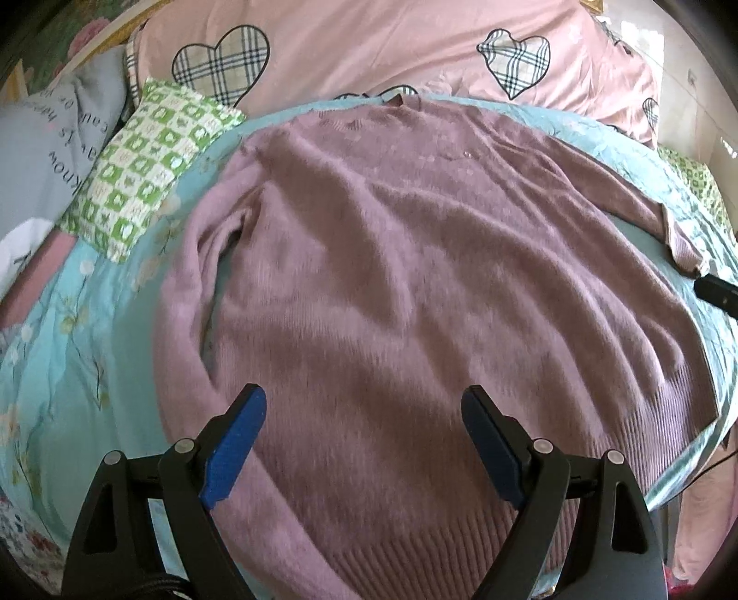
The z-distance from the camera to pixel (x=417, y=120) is 39.5 centimeters.
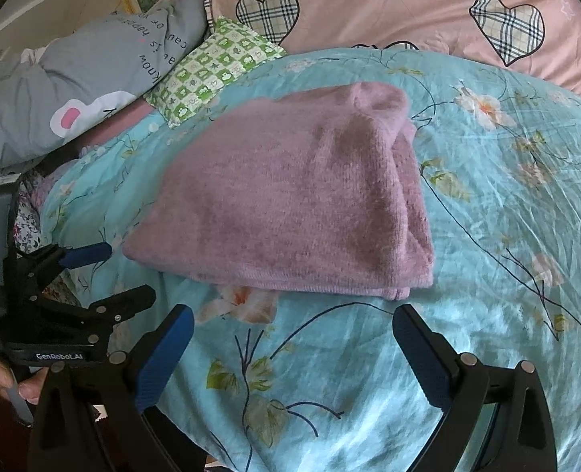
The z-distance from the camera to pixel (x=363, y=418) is 10.9 centimeters.
